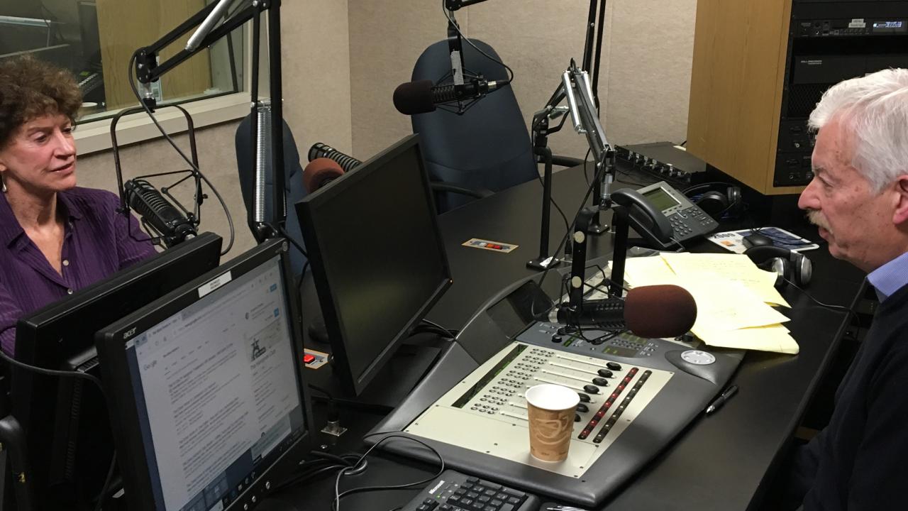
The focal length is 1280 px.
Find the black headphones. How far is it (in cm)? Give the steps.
Location: (782, 264)
Opposite edges: (745, 250), (811, 275)
Apparent size = √((811 − 745)² + (275 − 250)²) = 71 px
Actual size ≈ 14.1 cm
Distance = focal length × actual size / apparent size = 1280 × 14.1 / 71 = 254.2 cm
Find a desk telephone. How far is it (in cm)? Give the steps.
Location: (664, 214)
Opposite edges: (612, 196), (712, 231)
Apparent size = √((712 − 612)² + (231 − 196)²) = 106 px
Actual size ≈ 22.9 cm
Distance = focal length × actual size / apparent size = 1280 × 22.9 / 106 = 276.5 cm
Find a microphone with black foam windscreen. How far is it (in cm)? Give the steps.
Location: (639, 312)
Opposite edges: (557, 316), (696, 310)
Apparent size = √((696 − 557)² + (316 − 310)²) = 139 px
Actual size ≈ 20.8 cm
Distance = focal length × actual size / apparent size = 1280 × 20.8 / 139 = 191.5 cm
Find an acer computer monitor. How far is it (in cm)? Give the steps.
Location: (75, 399)
Opposite edges: (32, 492), (203, 233)
Apparent size = √((203 − 32)² + (492 − 233)²) = 310 px
Actual size ≈ 40.6 cm
Distance = focal length × actual size / apparent size = 1280 × 40.6 / 310 = 167.6 cm
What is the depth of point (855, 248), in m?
1.885
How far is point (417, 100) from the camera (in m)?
2.296
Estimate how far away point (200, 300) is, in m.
1.628
